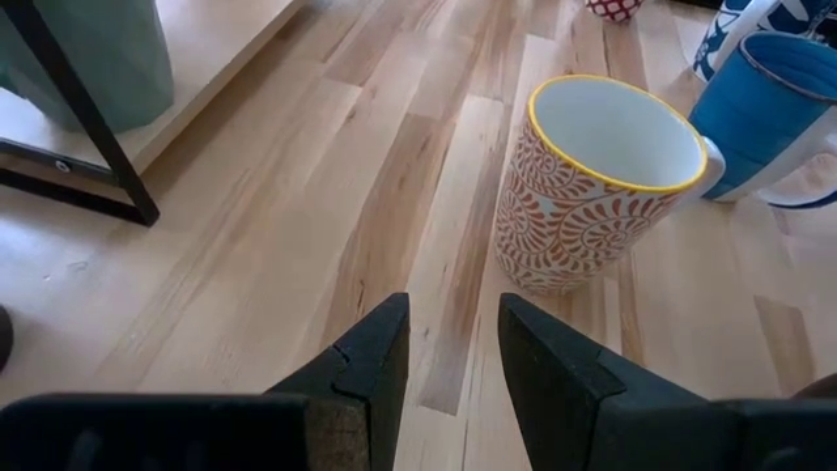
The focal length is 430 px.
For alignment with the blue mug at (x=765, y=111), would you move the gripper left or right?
Right

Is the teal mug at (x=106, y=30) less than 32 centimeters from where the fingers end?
Yes

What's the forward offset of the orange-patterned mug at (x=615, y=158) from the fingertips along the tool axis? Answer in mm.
146 millimeters

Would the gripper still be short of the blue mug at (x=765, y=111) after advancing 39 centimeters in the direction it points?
No

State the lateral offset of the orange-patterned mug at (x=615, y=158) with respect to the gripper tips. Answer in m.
0.100 meters right

